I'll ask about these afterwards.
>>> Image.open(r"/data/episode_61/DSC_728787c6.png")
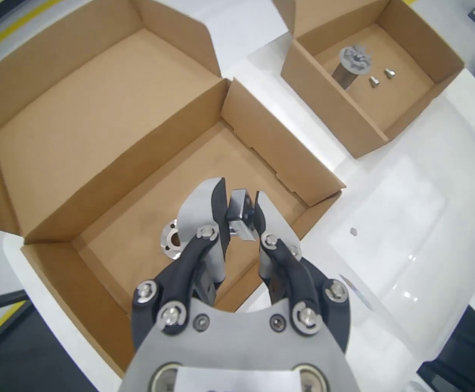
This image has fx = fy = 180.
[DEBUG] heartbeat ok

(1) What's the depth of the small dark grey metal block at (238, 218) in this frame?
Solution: approx. 0.118 meters
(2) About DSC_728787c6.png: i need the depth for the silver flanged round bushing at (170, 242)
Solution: approx. 0.250 meters
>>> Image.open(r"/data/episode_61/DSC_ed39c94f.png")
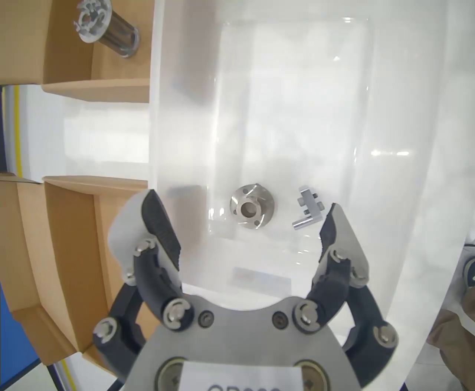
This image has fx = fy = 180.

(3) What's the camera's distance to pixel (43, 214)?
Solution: approx. 0.241 meters
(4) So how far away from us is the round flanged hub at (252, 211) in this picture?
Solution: approx. 0.206 meters
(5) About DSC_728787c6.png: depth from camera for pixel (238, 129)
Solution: approx. 0.287 meters
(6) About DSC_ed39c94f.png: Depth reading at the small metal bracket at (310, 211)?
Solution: approx. 0.192 meters
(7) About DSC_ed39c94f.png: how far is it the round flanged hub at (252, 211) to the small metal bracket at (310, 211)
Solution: approx. 0.063 meters
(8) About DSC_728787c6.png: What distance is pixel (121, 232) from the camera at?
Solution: approx. 0.252 meters
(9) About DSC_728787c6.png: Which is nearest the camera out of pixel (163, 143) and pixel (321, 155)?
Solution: pixel (163, 143)
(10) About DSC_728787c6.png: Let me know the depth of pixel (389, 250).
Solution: approx. 0.290 meters
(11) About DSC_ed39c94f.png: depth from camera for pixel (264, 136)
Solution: approx. 0.209 meters
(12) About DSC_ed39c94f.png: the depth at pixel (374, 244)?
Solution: approx. 0.196 meters
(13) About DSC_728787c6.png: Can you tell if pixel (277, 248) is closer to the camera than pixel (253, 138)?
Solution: yes
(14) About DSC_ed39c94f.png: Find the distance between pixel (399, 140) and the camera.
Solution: approx. 0.174 meters
